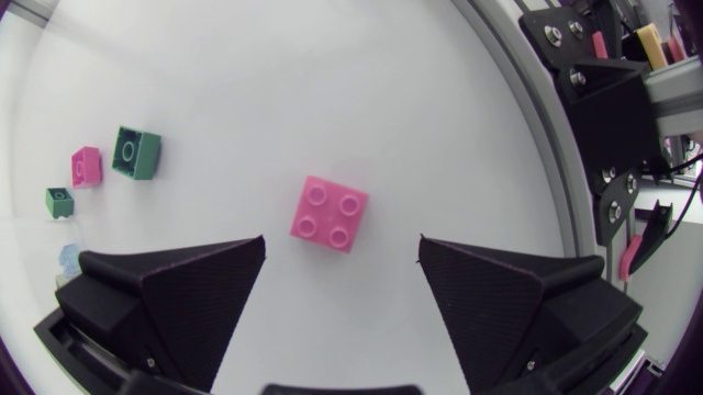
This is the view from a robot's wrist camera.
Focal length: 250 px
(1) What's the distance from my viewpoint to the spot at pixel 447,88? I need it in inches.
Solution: About 5.3 inches.
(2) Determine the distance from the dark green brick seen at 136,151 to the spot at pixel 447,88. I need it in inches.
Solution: About 8.0 inches.
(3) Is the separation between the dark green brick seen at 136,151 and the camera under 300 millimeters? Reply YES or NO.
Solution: YES.
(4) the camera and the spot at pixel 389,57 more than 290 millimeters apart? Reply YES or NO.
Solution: NO.
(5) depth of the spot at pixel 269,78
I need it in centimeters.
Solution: About 13.8 centimeters.
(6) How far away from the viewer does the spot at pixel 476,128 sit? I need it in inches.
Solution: About 5.3 inches.
